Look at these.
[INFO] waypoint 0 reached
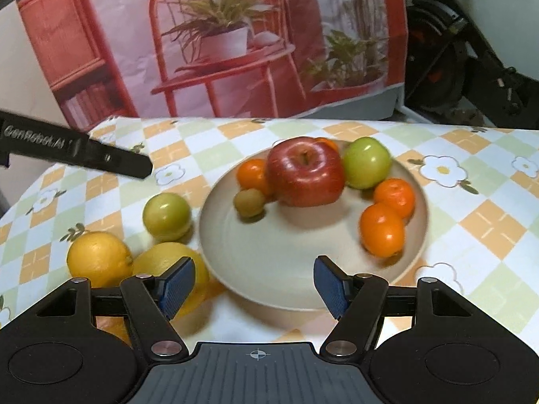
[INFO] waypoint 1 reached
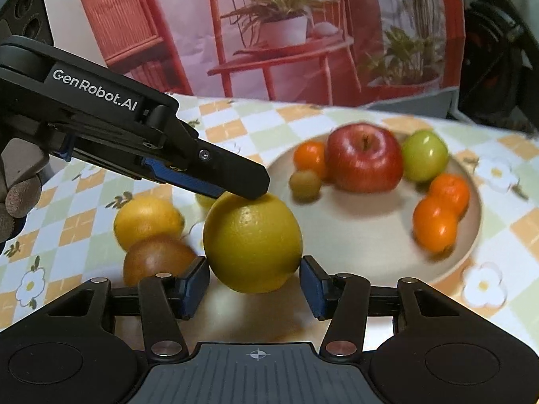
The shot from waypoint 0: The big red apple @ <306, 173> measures 0.065m across.
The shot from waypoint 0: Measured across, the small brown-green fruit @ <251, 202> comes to 0.029m.
